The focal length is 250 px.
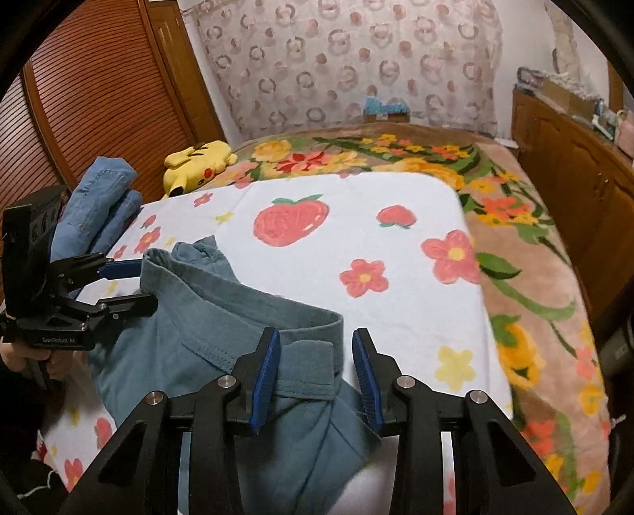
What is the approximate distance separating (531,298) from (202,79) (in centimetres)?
219.3

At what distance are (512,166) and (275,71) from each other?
152.7 cm

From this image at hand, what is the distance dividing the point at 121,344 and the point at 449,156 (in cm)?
95.8

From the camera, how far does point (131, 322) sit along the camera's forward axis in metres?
0.161

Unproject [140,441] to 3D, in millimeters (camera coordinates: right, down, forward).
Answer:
(-53, 54, 49)

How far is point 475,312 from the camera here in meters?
0.124

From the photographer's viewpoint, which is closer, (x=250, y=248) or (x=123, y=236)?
(x=250, y=248)

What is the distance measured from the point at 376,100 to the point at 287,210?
1628 mm

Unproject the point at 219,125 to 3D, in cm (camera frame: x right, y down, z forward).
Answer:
(-75.1, -104.1, 173.6)

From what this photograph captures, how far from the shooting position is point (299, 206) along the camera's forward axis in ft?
0.770

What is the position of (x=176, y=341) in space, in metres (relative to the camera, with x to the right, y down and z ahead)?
(-0.093, 0.055, 0.148)

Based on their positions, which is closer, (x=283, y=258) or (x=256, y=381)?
(x=256, y=381)

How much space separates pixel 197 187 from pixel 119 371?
0.866 m

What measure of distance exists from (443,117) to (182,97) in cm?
153.1

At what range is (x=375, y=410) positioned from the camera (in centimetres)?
6.9

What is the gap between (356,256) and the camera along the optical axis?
0.176 metres

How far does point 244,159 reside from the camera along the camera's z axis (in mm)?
1002

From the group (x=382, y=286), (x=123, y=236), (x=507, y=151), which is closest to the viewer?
(x=382, y=286)

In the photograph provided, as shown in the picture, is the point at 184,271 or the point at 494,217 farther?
the point at 494,217

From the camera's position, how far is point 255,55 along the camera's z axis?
1339 millimetres

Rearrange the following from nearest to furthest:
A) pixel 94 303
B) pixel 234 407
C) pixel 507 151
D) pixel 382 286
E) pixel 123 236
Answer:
pixel 234 407 → pixel 382 286 → pixel 94 303 → pixel 123 236 → pixel 507 151

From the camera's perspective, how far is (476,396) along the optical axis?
64mm

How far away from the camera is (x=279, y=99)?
1.566m
